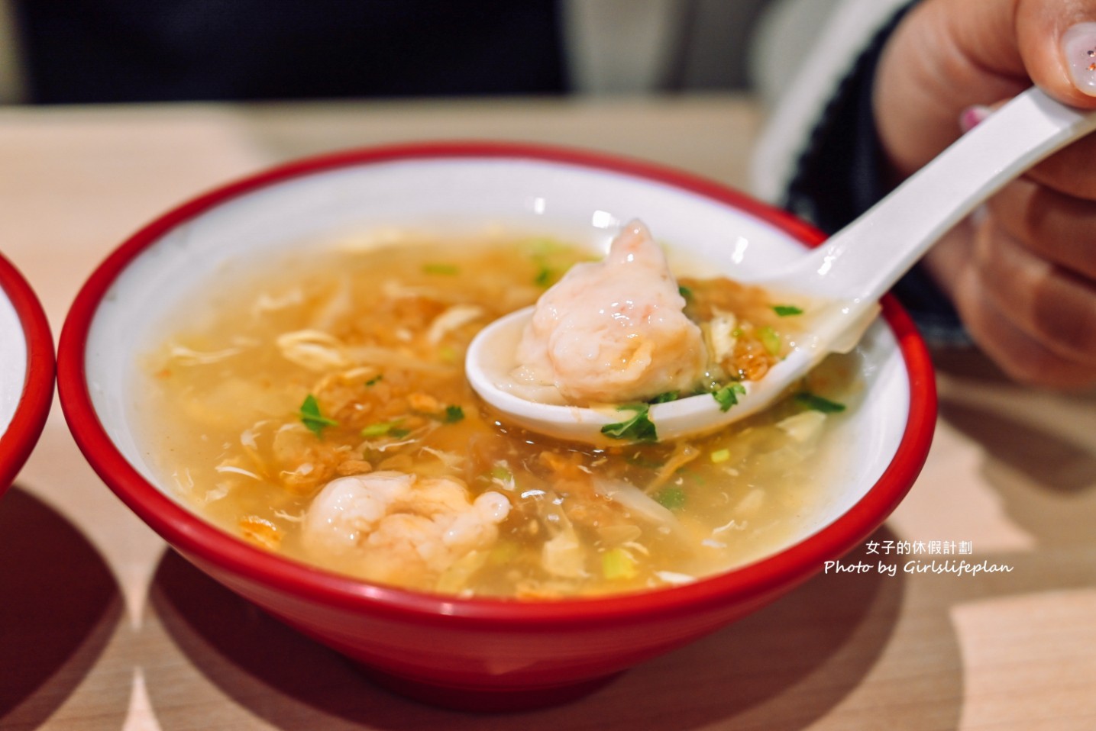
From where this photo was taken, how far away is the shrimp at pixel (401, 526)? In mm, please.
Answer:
247 mm
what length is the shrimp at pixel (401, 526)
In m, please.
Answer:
0.04 m
